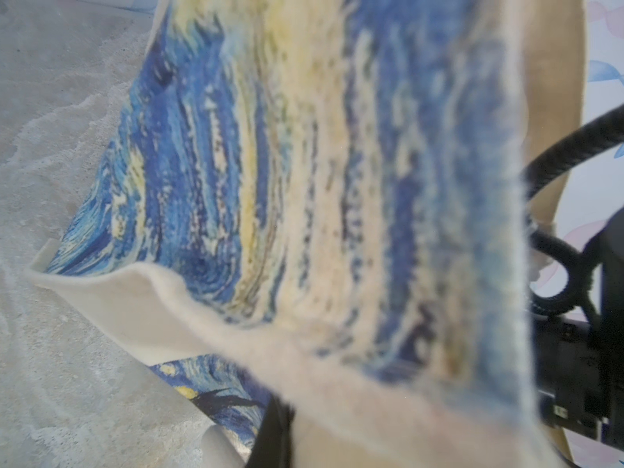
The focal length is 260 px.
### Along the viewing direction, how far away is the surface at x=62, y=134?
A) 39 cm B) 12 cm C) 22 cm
C

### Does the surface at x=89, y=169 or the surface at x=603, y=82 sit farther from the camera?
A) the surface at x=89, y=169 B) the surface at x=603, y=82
B

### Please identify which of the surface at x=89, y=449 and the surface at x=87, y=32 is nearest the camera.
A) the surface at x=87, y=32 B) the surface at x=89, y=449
B

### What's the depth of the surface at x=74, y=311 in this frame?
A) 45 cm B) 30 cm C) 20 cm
C

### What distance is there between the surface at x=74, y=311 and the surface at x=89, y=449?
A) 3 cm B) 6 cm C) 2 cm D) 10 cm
D

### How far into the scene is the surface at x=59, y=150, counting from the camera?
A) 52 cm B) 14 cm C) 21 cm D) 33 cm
C

